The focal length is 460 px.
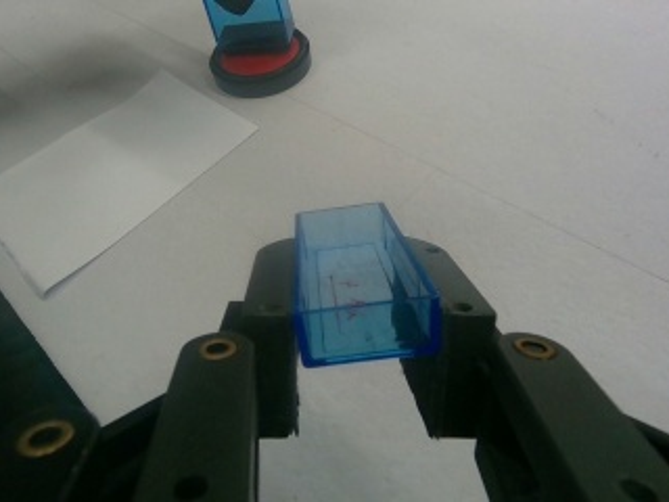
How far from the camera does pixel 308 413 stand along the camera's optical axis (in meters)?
0.177

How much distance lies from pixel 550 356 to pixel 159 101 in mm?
300

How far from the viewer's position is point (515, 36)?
0.304 metres

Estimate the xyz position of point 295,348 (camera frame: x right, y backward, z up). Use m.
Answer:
(-0.007, -0.080, -0.017)

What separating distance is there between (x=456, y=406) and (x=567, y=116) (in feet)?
0.758

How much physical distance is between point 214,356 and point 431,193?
0.185m

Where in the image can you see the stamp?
(249, 19)

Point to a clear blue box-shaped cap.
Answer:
(362, 285)

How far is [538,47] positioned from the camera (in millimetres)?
295

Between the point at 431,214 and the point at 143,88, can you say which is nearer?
the point at 431,214

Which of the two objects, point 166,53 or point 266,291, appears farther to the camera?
point 166,53

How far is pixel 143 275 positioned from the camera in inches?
8.74

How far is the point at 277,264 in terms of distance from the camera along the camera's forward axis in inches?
3.85

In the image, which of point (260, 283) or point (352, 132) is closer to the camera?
point (260, 283)

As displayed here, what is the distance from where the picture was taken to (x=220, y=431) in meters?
0.054

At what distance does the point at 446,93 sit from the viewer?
0.279 m

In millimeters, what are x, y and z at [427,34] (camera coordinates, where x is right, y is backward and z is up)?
(64, -316, 149)

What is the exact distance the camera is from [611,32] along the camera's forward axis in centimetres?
29.7

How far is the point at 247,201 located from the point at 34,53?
266 millimetres
